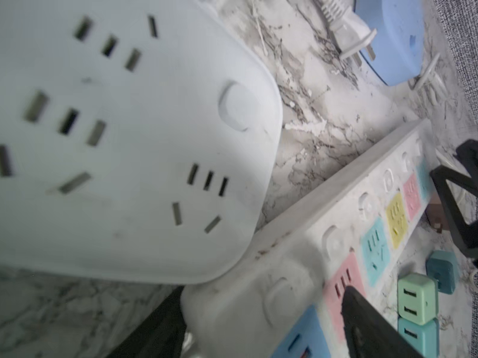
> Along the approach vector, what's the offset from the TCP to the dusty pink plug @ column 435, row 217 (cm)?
17.2 centimetres
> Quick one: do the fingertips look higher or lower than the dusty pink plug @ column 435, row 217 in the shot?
Lower
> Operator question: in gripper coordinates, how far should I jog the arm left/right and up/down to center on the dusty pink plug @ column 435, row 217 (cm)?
Right by 24.9 centimetres, down by 8.3 centimetres
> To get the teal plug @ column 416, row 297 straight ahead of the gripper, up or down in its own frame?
Down
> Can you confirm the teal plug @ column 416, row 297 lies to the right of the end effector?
Yes
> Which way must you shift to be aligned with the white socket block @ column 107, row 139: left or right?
Left
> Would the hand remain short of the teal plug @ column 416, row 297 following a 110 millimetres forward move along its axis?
No
